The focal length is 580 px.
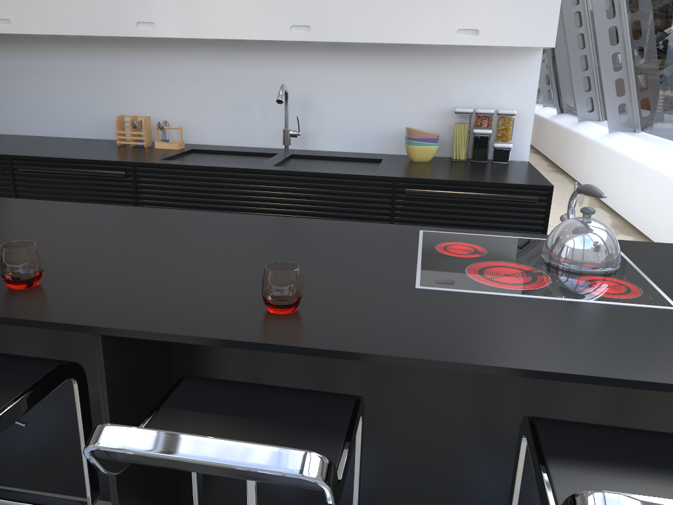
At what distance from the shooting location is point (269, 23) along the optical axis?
3332 mm

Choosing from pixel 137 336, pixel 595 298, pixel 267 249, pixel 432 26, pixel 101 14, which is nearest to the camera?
pixel 137 336

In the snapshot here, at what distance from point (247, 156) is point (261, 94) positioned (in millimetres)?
464

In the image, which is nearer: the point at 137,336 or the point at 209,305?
the point at 137,336

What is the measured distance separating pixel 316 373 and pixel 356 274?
0.94 ft

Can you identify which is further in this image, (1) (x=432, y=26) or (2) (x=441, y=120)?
(2) (x=441, y=120)

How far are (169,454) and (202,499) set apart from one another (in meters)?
0.65

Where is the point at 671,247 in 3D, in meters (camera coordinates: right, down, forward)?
(1.11, -0.02, 1.92)

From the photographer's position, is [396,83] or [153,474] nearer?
[153,474]

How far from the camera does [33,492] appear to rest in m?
1.96

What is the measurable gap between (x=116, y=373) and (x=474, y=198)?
2136 mm

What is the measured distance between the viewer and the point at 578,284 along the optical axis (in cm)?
156

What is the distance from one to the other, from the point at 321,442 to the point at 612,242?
1081mm

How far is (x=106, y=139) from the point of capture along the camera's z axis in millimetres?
4038

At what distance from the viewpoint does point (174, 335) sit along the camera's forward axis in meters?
1.21

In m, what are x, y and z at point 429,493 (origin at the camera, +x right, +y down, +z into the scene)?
(0.26, 0.67, 1.61)

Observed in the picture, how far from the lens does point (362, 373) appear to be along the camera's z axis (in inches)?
60.3

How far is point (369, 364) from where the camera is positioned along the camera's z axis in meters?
1.52

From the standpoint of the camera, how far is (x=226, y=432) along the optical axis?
3.54 ft

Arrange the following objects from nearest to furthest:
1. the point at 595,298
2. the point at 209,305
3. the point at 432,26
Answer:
the point at 209,305 < the point at 595,298 < the point at 432,26

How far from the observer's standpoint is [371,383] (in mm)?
1537

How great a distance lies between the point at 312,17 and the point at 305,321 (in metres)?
2.48

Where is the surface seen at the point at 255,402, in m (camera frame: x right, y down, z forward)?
(-0.16, 0.30, 1.18)
